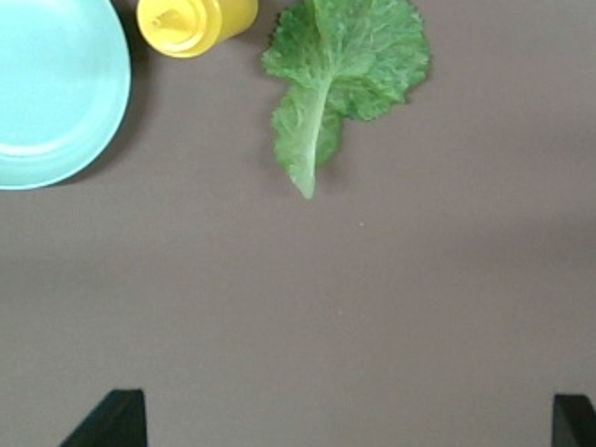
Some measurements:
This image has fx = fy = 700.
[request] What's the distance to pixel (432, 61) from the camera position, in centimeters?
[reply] 52.5 centimeters
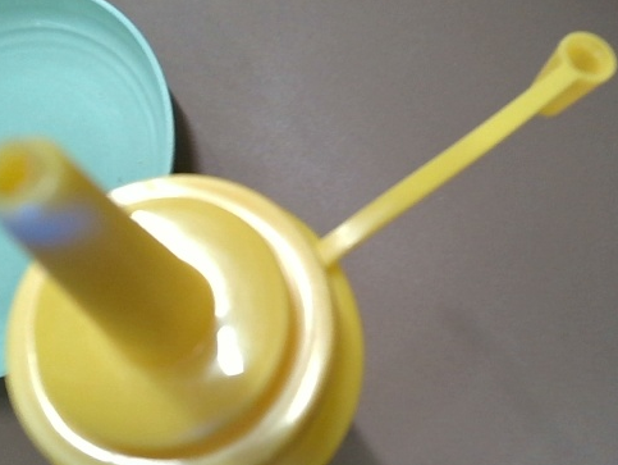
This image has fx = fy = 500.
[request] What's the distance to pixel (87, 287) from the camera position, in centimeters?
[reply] 6.1 centimeters
